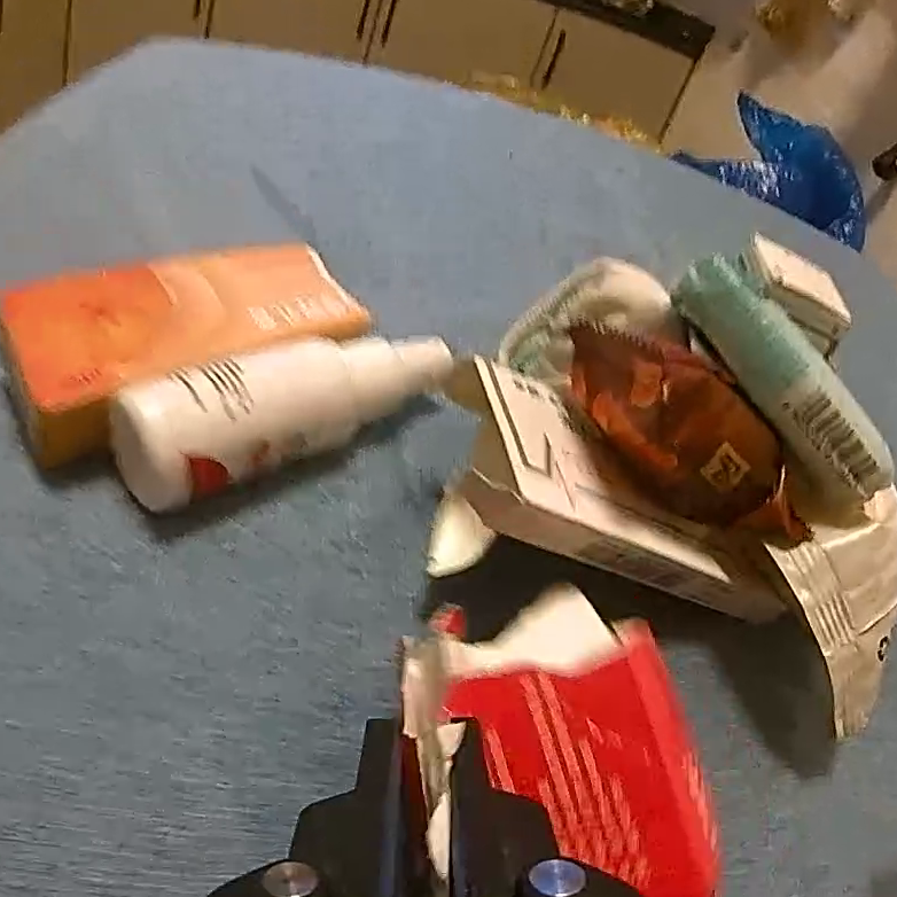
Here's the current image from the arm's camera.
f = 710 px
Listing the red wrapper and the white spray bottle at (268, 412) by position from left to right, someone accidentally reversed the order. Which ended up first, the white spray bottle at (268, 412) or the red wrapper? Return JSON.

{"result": "the red wrapper"}

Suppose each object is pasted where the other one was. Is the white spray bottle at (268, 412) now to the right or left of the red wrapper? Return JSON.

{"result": "right"}

